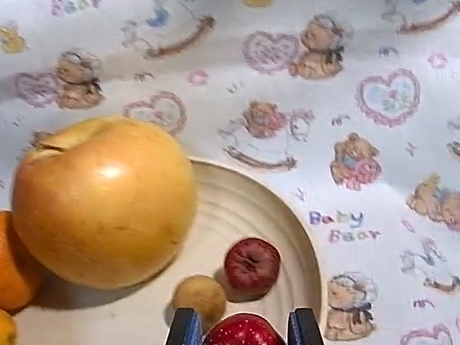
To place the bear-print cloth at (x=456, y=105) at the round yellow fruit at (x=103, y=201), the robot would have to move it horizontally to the left in the image.
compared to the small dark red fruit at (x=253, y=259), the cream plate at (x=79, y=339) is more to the left in this shot.
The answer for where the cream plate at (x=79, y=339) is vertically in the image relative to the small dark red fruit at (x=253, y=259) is down.
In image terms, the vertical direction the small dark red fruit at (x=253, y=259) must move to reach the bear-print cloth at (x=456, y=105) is up.
